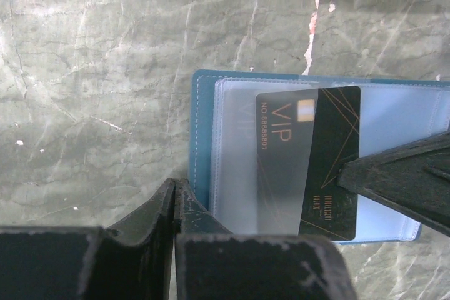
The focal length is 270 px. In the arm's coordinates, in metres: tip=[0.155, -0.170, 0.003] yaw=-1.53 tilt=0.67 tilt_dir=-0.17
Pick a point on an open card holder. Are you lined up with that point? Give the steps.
Open card holder: at (200, 138)
Where the gripper would land if lowered straight down: (175, 181)
Error right in the image ≈ 0.014 m
Error up in the image ≈ 0.024 m
Image right, in the arm's axes = (cos(yaw), sin(yaw)) = (cos(-1.53), sin(-1.53)) = (0.041, -0.999)
Image up, in the arm's axes = (-sin(yaw), cos(yaw)) = (0.999, 0.041)
Move = error right × image right + error up × image up = 0.014 × (0.041, -0.999) + 0.024 × (0.999, 0.041) = (0.025, -0.013) m
New position = tip + move = (0.155, -0.170) + (0.025, -0.013) = (0.180, -0.183) m
Distance to move = √(0.025² + (-0.013)²) = 0.028 m
Lined up (within 0.02 m)? 0.028 ≥ 0.02, so no
